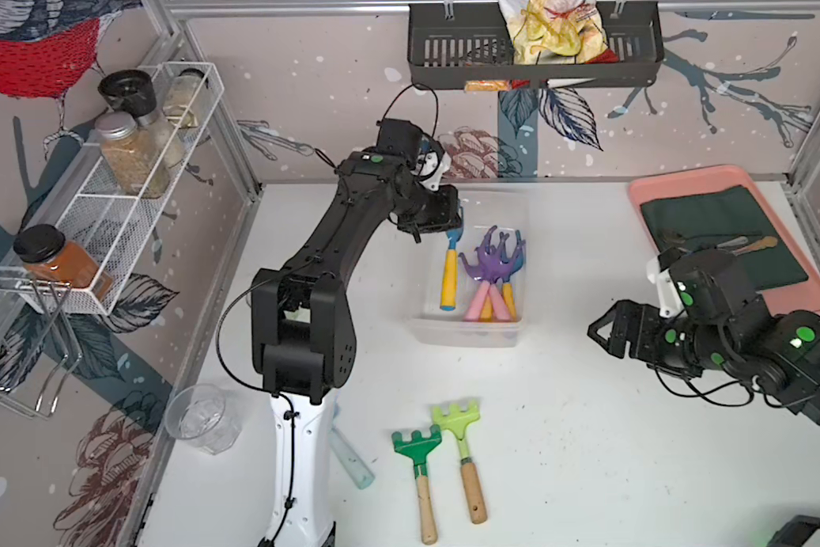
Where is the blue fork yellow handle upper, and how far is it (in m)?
(510, 269), 1.049 m
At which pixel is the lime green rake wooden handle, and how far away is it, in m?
(459, 419), 0.903 m
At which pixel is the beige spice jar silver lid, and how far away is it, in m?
(136, 152), 0.730 m
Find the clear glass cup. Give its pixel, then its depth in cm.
(204, 415), 89.5 cm
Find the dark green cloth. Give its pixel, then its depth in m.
(727, 222), 1.151 m
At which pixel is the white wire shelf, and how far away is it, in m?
(139, 158), 0.735 m
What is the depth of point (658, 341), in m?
0.652
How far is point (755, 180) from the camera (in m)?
1.224
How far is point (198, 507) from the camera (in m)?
0.833
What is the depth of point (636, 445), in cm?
87.6
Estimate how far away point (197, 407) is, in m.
0.877
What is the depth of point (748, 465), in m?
0.855
